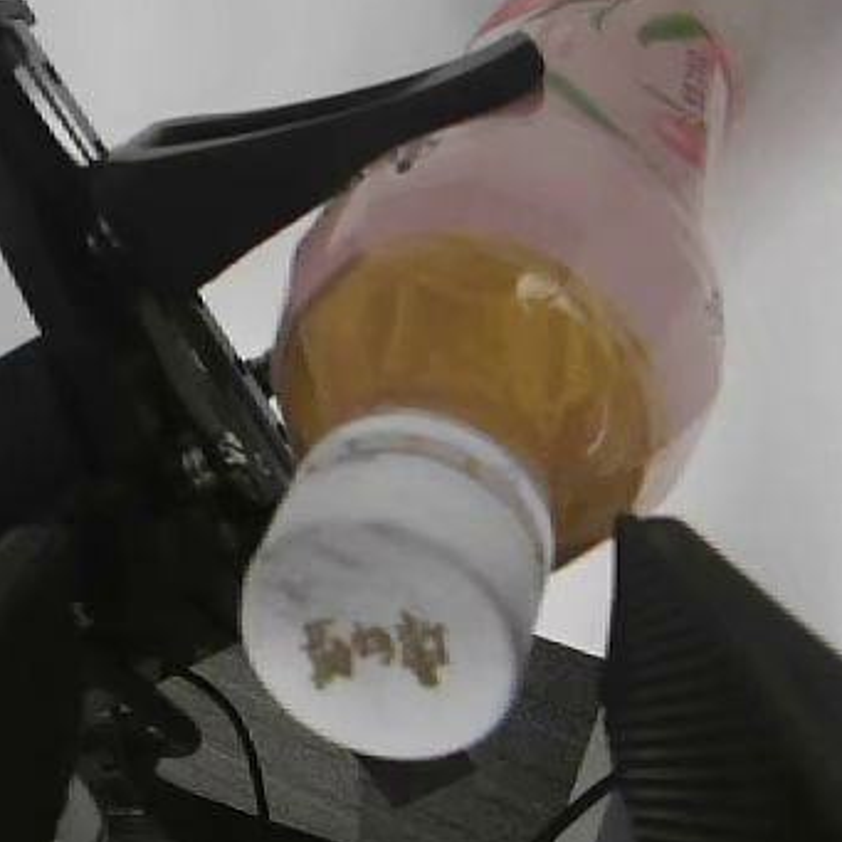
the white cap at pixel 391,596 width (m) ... 0.027
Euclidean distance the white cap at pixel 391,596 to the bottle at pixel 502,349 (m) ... 0.035
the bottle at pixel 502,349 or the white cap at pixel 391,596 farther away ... bottle
